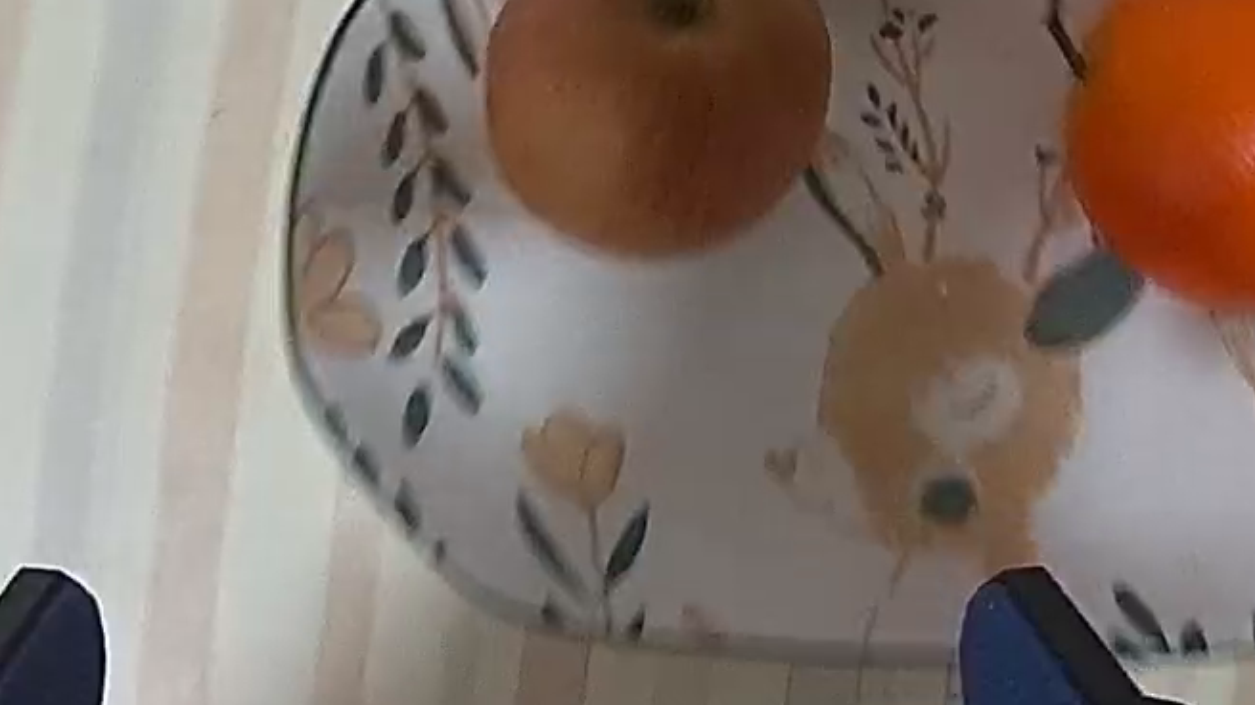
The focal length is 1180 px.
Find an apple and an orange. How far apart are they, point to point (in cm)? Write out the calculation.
Apple: pixel (661, 66), depth ≈ 18.9 cm
Orange: pixel (1246, 110), depth ≈ 18.5 cm
Offset in the image plane ≈ 11.0 cm
Depth offset = 18.9 - 18.5 = 0.4 cm
Straight-line distance = sqrt(offset in the image plane^2 + depth offset^2) = sqrt(11.0^2 + 0.4^2) = 11.0 cm
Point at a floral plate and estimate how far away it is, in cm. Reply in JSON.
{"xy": [788, 437], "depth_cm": 24.2}
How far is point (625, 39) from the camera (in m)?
0.191
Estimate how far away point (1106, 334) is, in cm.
24.6
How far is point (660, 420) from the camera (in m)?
0.241
